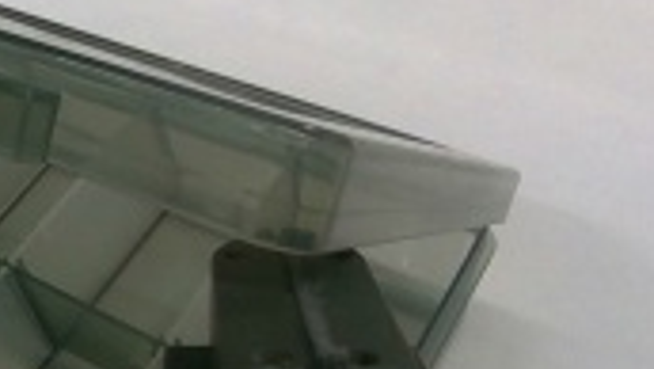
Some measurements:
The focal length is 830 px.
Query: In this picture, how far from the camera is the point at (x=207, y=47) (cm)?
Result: About 31.1 cm.
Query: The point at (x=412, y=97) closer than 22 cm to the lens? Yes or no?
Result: no
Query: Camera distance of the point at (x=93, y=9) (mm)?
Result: About 332 mm.
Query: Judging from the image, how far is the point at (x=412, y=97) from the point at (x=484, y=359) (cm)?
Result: 10.1 cm or so.
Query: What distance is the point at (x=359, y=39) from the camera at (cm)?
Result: The camera is 31.0 cm from the point at (x=359, y=39).
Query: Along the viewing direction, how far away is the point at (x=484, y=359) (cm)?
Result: Its depth is about 22.3 cm.
